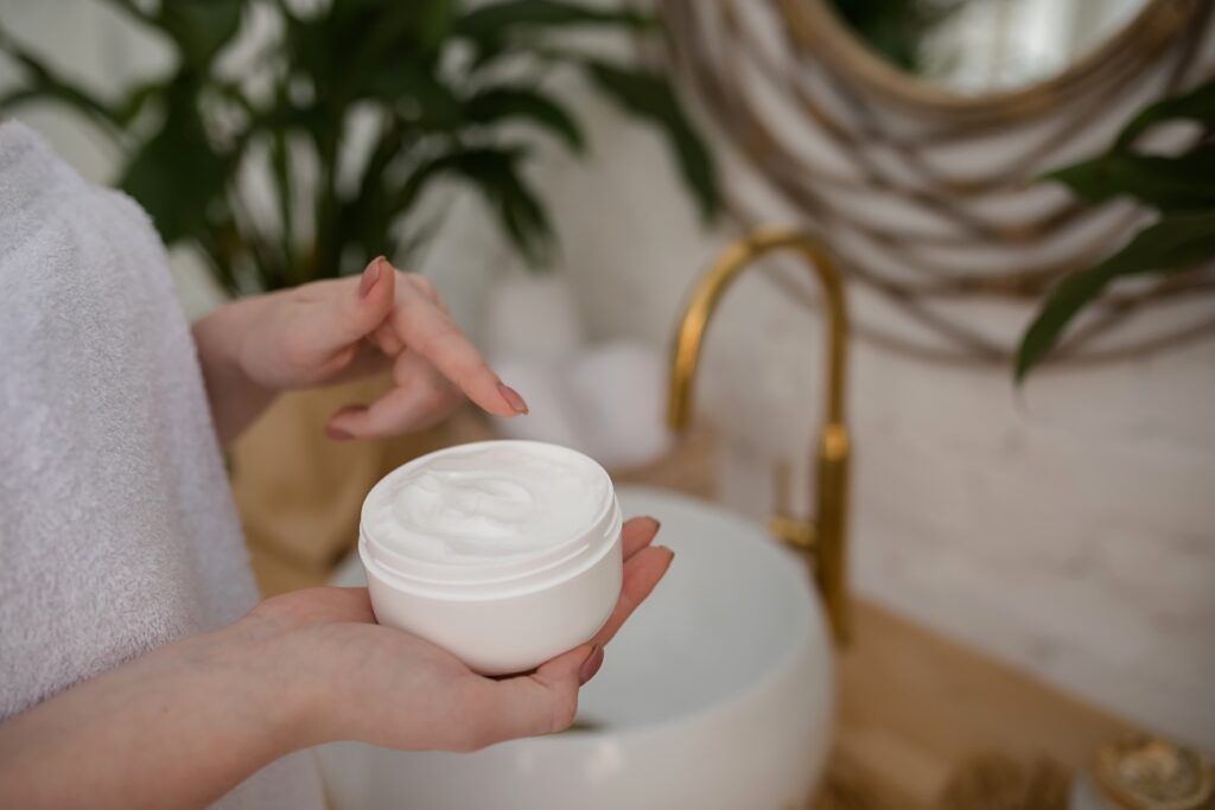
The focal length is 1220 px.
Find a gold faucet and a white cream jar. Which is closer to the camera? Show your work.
Gold faucet: pixel (831, 433), depth ≈ 90.8 cm
White cream jar: pixel (495, 550), depth ≈ 41.7 cm
Compare the depths: 41.7 < 90.8
Closer: white cream jar
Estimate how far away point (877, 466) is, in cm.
111.1
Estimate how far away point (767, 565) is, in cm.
80.8
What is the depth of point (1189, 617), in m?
0.891
